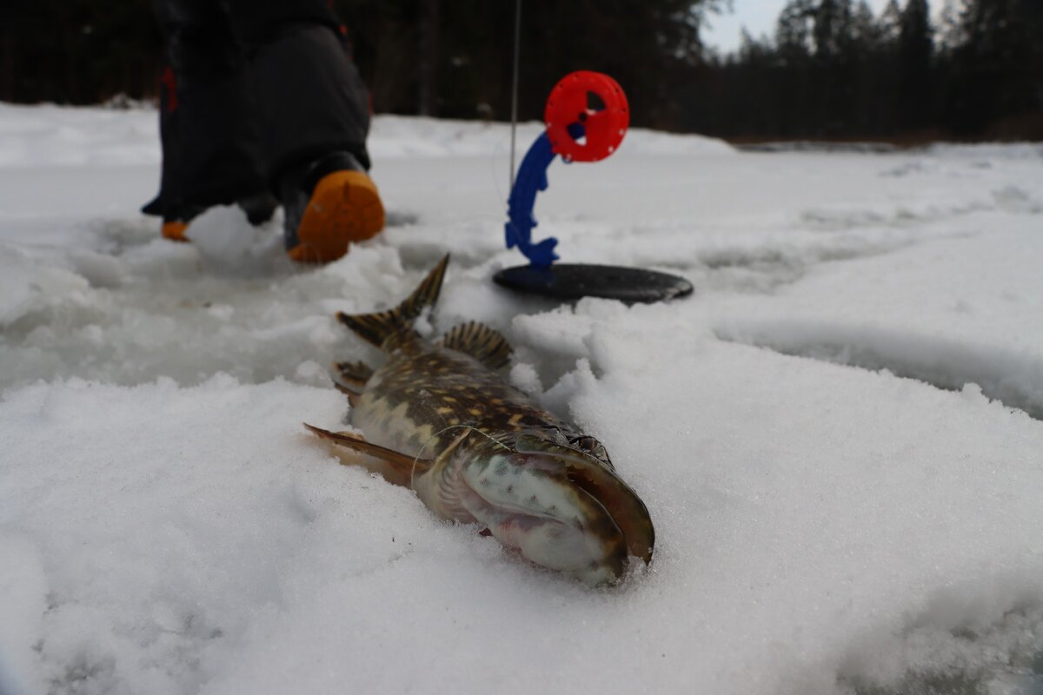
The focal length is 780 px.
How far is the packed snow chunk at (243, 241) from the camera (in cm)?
100.0
